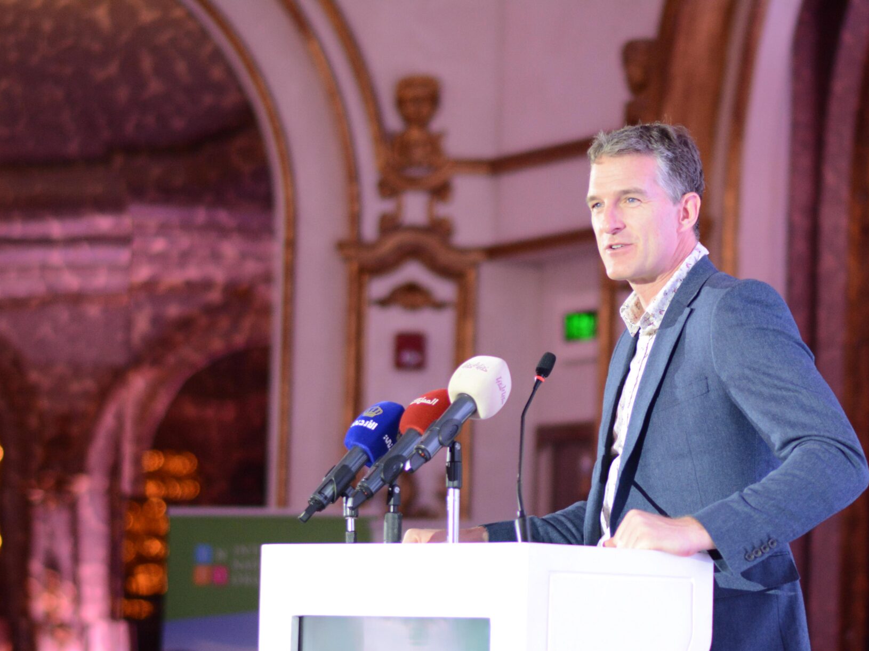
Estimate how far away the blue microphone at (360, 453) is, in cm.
534.2
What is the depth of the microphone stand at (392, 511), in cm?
528.8
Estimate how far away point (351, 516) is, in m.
5.236
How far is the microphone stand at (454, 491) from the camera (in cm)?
528.1
